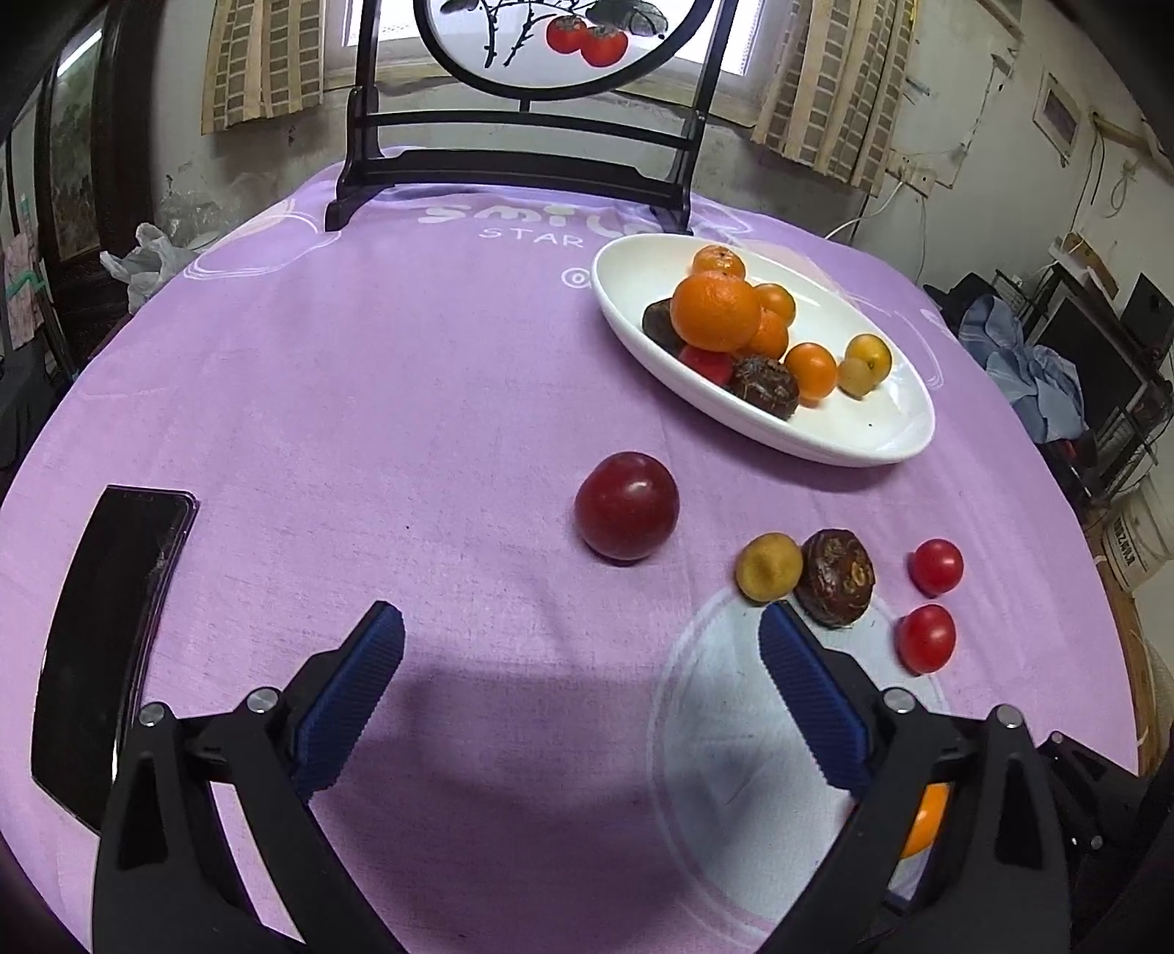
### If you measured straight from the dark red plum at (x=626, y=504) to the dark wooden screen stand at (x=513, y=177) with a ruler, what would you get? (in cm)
40 cm

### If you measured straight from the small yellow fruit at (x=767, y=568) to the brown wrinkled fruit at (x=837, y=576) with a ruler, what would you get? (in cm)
3 cm

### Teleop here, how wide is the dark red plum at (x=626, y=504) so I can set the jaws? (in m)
0.04 m

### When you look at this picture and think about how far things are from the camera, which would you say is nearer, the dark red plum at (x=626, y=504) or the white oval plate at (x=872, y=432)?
The dark red plum

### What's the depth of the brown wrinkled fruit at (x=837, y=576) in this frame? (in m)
0.16 m

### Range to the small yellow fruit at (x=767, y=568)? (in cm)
16 cm

